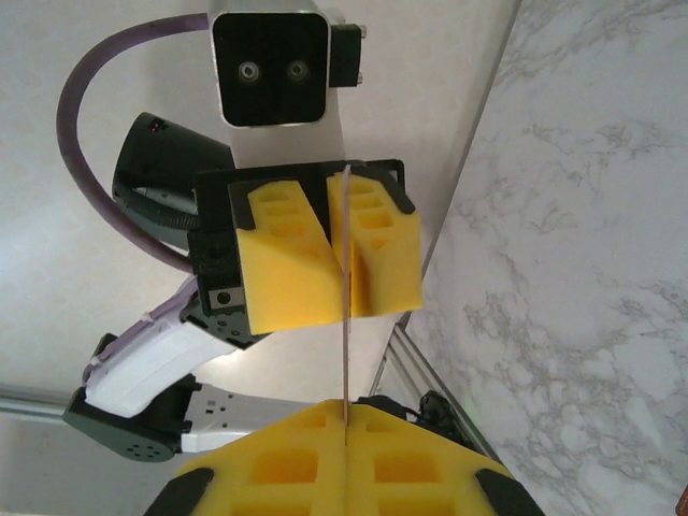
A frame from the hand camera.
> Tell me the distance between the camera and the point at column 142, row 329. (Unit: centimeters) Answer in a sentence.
In camera coordinates, the point at column 142, row 329 has a depth of 35.2 centimeters.
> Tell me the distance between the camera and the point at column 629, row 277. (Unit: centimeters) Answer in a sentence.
In camera coordinates, the point at column 629, row 277 has a depth of 37.1 centimeters.
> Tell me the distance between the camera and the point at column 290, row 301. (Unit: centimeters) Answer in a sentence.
In camera coordinates, the point at column 290, row 301 has a depth of 11.8 centimeters.
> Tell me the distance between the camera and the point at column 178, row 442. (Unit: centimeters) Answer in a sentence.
In camera coordinates, the point at column 178, row 442 has a depth of 43.1 centimeters.
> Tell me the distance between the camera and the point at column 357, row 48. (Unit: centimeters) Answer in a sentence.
In camera coordinates, the point at column 357, row 48 has a depth of 16.1 centimeters.
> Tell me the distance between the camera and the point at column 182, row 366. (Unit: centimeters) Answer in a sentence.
In camera coordinates, the point at column 182, row 366 has a depth of 35.2 centimeters.
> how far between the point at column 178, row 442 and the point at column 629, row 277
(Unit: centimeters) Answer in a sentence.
The distance from the point at column 178, row 442 to the point at column 629, row 277 is 45.9 centimeters.
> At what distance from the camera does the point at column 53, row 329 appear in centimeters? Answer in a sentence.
The camera sees the point at column 53, row 329 at a depth of 69.9 centimeters.
